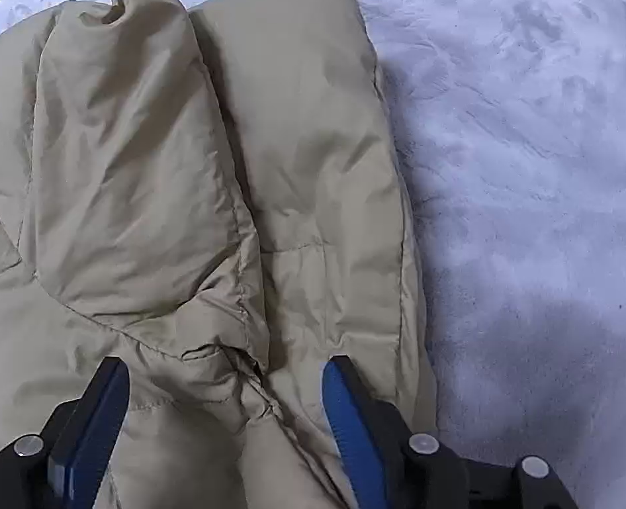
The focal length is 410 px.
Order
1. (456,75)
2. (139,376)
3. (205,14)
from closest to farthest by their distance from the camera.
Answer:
1. (139,376)
2. (205,14)
3. (456,75)

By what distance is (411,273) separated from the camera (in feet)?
0.44

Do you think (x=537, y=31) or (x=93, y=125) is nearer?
(x=93, y=125)

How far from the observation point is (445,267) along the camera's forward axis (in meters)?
0.17

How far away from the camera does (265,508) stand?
117 mm

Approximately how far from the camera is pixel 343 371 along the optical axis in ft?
0.34

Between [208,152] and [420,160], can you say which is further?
[420,160]

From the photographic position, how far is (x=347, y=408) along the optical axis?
0.09 meters

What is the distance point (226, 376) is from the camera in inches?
4.86

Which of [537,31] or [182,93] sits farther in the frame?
[537,31]

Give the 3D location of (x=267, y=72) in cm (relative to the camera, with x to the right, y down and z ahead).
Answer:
(-1.5, -7.0, 14.6)

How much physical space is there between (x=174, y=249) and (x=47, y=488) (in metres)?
0.08

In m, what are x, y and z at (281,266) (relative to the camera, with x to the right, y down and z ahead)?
(-0.011, 0.004, 0.149)

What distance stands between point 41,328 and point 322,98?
13.2 cm

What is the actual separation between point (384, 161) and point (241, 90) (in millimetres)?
60

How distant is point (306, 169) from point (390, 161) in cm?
3.0

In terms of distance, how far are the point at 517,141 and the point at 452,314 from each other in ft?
0.30

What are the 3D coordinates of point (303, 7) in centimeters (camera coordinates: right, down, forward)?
(0.1, -10.2, 14.7)

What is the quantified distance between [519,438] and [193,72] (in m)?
0.20

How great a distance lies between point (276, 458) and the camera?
12.3cm

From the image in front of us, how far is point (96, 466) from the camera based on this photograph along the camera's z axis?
69 mm

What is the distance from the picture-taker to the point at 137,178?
125 mm

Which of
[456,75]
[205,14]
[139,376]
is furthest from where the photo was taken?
[456,75]
